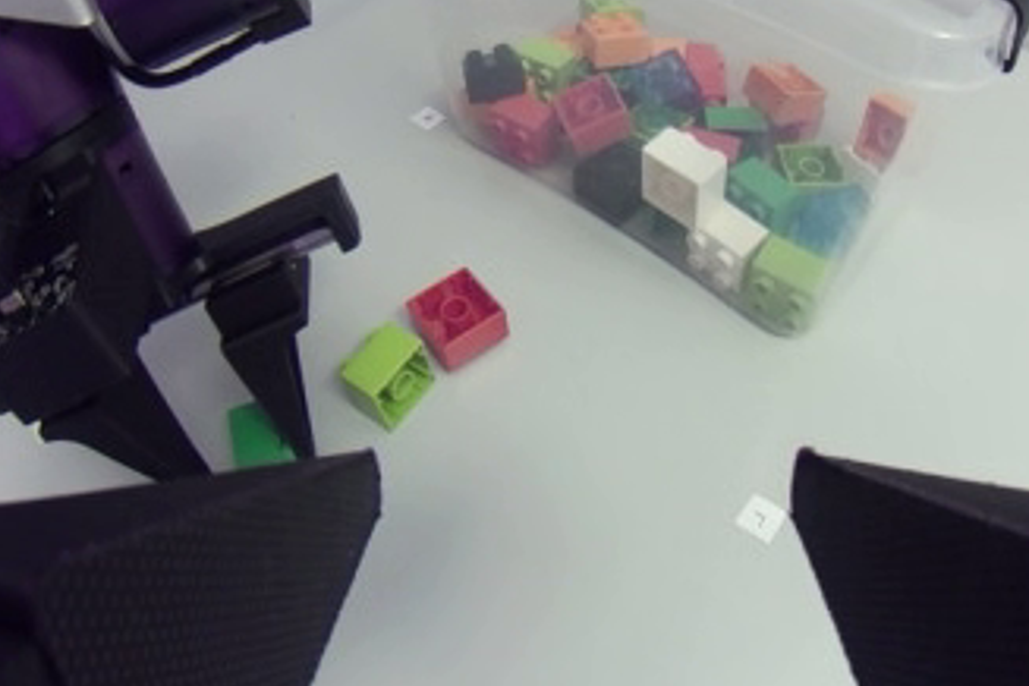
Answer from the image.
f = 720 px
The distance from the camera to the lime green brick at column 788, row 272 comes out to 11 in.
